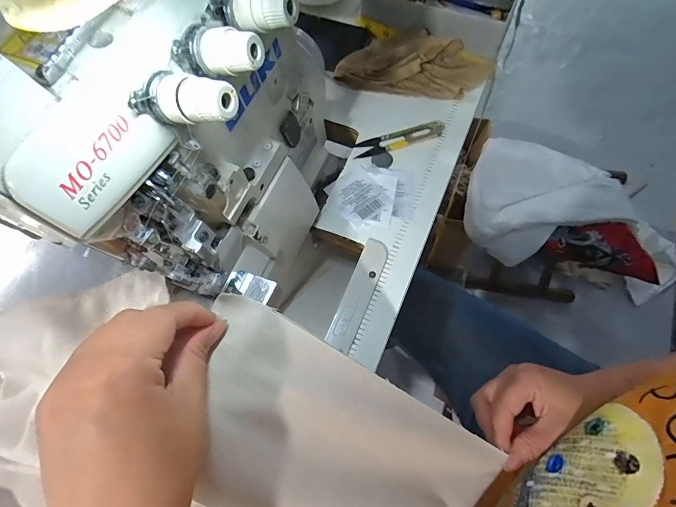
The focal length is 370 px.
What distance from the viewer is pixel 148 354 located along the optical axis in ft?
0.567

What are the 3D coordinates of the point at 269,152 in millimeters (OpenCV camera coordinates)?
(-53, -78, 283)

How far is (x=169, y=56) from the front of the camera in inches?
7.29

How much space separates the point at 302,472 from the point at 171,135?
219 mm

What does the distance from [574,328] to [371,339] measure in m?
1.051

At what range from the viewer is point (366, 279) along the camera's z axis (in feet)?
1.139

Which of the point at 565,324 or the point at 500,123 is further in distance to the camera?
the point at 500,123

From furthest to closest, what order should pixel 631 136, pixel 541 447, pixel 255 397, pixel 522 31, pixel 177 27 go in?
pixel 522 31 > pixel 631 136 > pixel 541 447 > pixel 255 397 > pixel 177 27

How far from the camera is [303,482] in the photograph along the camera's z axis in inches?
9.30

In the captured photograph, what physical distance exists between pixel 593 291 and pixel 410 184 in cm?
102.3

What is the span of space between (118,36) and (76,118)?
46 millimetres

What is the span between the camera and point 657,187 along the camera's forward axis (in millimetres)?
1261

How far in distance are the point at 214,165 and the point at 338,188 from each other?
174 millimetres

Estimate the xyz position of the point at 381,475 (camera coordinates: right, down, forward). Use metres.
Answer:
(0.032, 0.160, 0.264)

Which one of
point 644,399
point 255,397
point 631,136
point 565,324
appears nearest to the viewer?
point 255,397

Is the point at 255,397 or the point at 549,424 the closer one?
the point at 255,397

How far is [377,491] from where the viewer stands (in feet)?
0.845

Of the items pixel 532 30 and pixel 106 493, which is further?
pixel 532 30

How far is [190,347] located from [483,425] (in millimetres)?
263

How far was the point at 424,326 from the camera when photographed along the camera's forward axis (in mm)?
512

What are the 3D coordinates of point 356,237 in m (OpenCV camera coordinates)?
(0.019, -0.016, 0.368)

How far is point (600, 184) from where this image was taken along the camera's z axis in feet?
2.940

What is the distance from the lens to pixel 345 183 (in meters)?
0.394
